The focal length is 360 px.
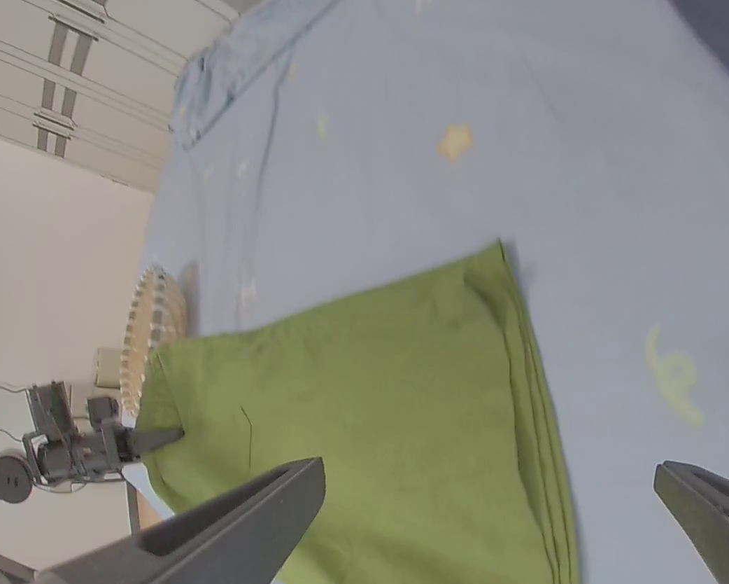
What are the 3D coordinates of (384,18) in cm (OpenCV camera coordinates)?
(0.4, -35.8, 41.7)

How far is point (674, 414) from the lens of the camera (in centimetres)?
12.7

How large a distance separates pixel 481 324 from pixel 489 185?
0.328ft

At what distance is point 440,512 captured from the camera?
0.211 m

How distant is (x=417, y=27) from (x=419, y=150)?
18.3 centimetres

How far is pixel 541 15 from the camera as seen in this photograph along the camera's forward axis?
0.771ft

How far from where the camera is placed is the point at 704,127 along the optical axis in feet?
0.436

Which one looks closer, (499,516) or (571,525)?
(571,525)

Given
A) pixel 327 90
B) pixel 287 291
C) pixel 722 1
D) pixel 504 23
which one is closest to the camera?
pixel 722 1

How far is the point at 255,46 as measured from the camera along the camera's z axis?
73.8cm

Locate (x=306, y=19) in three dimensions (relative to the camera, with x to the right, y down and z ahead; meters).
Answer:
(-0.145, -0.514, 0.620)

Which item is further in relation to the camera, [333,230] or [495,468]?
[333,230]

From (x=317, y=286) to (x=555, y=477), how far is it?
27.2 cm

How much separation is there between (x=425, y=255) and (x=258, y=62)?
723mm

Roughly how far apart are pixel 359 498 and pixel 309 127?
43.1 cm

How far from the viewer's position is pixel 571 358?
0.175 metres

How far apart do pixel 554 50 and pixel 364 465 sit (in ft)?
1.160

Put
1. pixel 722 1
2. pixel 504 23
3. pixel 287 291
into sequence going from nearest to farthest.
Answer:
pixel 722 1
pixel 504 23
pixel 287 291

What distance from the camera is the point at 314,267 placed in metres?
0.379

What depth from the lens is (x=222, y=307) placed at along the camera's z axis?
21.38 inches

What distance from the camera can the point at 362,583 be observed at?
9.67 inches

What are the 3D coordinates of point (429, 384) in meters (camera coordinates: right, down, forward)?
(0.042, 0.063, 0.238)

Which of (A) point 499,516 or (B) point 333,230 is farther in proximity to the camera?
(B) point 333,230
